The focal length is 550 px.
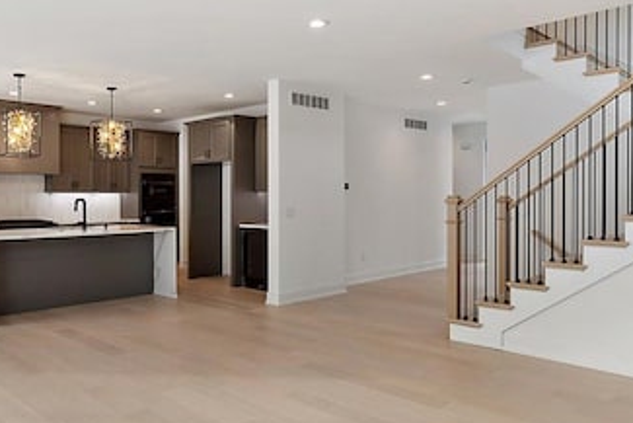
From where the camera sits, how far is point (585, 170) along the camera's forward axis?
21.9 feet

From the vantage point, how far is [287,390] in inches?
152

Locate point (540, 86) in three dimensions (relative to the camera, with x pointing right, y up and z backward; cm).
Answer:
(274, 159, -766)

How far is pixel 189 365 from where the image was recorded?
4255mm

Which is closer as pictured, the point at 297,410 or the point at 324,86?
the point at 297,410

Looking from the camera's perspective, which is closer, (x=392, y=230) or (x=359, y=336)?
(x=359, y=336)

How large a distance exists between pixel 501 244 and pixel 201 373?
3.20m

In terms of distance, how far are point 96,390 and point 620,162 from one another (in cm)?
563

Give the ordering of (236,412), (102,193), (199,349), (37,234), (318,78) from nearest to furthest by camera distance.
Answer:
(236,412)
(199,349)
(37,234)
(318,78)
(102,193)

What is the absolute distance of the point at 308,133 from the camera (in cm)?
746

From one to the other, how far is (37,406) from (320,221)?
4.91 meters

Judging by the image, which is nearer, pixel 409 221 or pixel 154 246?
pixel 154 246

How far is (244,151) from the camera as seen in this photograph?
28.2ft

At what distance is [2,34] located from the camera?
175 inches

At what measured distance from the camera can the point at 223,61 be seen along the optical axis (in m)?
5.88

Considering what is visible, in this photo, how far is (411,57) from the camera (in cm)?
617

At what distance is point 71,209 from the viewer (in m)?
8.92

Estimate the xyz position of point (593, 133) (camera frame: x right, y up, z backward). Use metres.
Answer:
(2.92, 0.85, -6.69)

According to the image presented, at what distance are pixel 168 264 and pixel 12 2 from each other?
13.5 feet

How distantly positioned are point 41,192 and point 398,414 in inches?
282

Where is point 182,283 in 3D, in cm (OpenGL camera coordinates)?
(-218, -116, -850)

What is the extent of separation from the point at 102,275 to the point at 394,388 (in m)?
4.18

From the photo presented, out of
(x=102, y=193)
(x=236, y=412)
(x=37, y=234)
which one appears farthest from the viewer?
(x=102, y=193)
